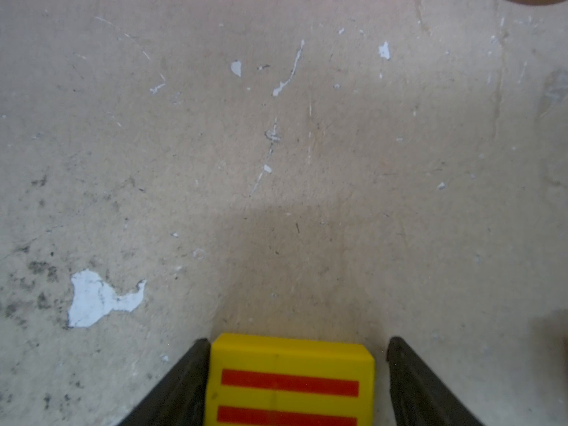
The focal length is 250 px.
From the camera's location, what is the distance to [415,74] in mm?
115

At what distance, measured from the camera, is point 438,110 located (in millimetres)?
112

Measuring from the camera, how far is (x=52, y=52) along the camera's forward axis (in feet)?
0.40

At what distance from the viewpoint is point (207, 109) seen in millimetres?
115

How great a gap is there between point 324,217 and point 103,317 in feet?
0.32

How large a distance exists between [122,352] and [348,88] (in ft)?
0.47

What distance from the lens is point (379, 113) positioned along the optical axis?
0.370 ft

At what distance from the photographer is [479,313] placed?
0.10m

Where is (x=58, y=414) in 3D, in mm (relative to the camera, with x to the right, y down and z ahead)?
(-86, 72, 100)

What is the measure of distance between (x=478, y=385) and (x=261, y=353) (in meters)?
0.09

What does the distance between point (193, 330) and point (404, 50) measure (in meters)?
0.15

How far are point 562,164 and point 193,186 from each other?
0.556 ft

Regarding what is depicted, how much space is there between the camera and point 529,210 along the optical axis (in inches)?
4.13

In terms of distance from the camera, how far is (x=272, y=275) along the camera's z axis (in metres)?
0.10

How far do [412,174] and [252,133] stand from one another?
0.07 m

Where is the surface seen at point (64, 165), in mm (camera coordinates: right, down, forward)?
(-95, -19, 113)

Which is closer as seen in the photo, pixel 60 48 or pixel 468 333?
pixel 468 333

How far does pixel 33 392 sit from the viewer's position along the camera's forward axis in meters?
0.10

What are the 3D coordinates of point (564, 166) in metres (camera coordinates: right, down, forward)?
(0.131, -0.020, 0.107)
